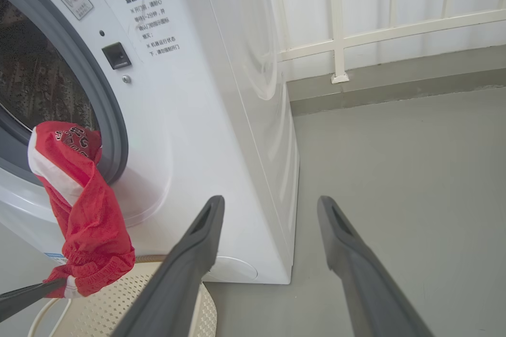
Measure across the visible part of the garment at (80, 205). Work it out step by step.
True size: about 22.9 cm
Edge pixels: (70, 122), (92, 293)
Apparent size = sqrt((92 - 70)^2 + (293 - 122)^2) = 172 px
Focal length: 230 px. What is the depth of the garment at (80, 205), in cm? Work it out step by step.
Depth = focal length * true size / apparent size = 230 * 22.9 / 172 = 30.6 cm
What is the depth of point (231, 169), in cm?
26.5
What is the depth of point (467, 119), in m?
0.720
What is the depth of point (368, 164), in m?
0.670
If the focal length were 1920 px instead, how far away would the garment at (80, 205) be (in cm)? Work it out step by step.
Depth = focal length * true size / apparent size = 1920 * 22.9 / 172 = 255.6 cm
